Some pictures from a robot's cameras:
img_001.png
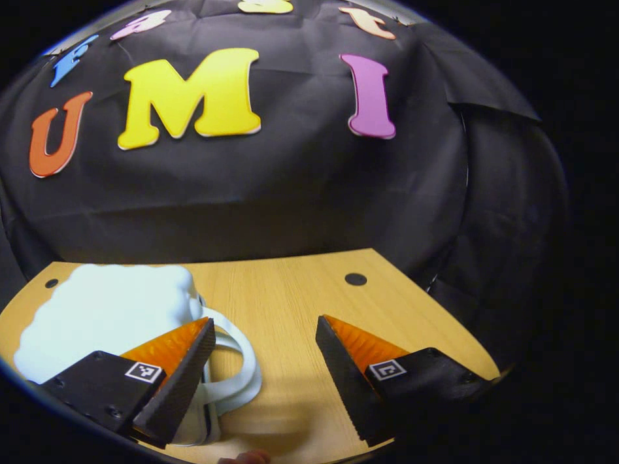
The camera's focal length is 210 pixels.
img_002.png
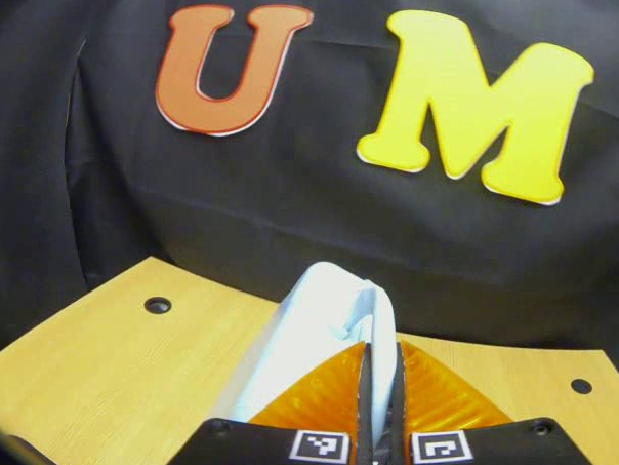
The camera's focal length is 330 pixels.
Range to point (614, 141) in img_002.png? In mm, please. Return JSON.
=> {"answer_mm": 322}
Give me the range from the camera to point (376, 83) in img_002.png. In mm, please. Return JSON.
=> {"answer_mm": 423}
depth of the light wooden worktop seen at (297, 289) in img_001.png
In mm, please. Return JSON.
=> {"answer_mm": 417}
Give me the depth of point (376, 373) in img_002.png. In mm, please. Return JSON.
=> {"answer_mm": 110}
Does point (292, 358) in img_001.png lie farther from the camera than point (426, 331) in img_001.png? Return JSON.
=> {"answer": false}
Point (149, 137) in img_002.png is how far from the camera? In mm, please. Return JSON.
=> {"answer_mm": 577}
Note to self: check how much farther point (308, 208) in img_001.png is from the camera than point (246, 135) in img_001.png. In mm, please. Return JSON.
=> {"answer_mm": 106}
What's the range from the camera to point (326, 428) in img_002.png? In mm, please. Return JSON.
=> {"answer_mm": 75}
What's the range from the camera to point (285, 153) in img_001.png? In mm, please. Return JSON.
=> {"answer_mm": 403}
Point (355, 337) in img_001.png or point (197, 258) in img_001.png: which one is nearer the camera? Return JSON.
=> {"answer": "point (355, 337) in img_001.png"}
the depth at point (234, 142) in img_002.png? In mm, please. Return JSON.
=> {"answer_mm": 528}
